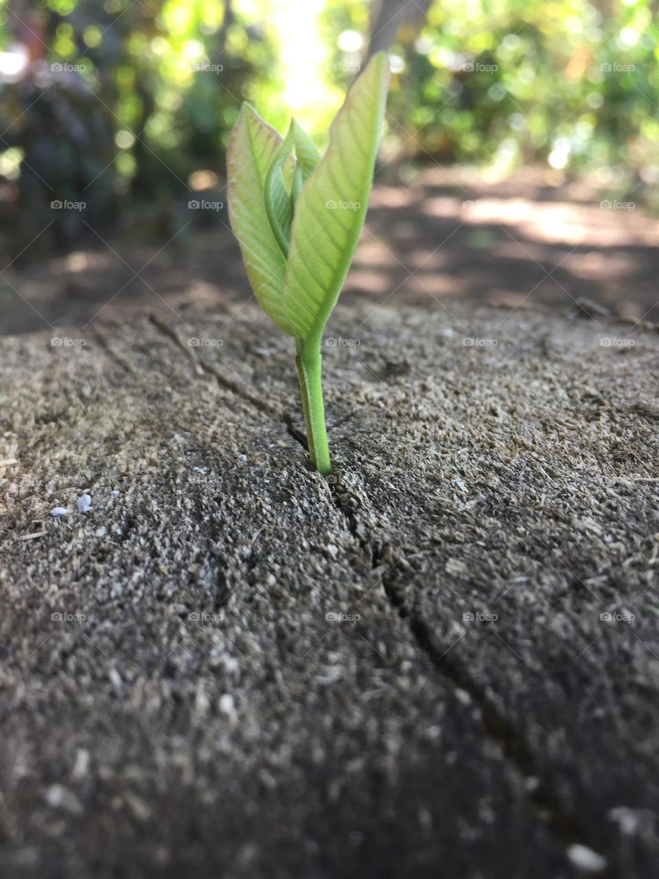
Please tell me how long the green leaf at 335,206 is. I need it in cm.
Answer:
4.1
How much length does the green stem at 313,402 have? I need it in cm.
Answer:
2.2
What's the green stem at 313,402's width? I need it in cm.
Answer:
0.3
